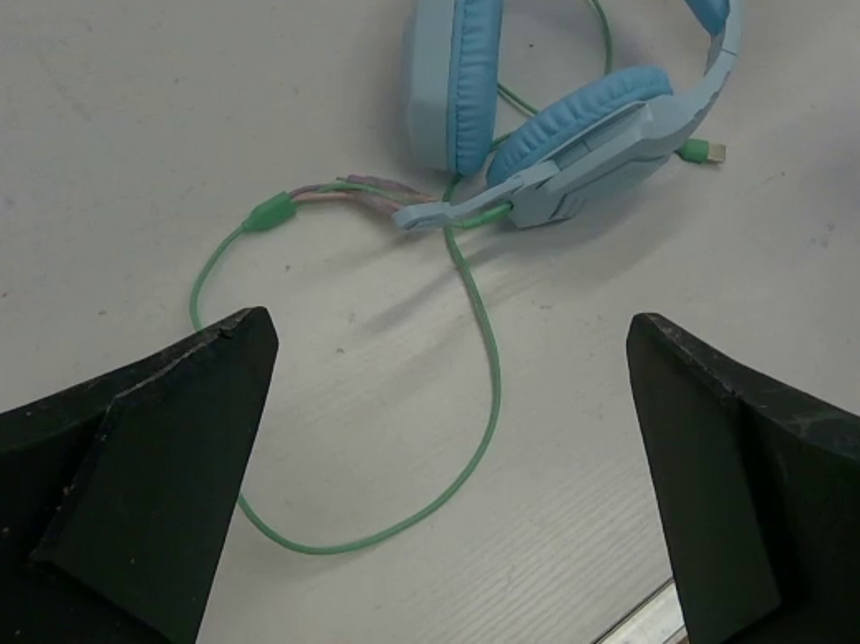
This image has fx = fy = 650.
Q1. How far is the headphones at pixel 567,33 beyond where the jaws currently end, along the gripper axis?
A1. About 13.2 inches

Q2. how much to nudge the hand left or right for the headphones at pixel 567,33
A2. Right: 2.8 inches

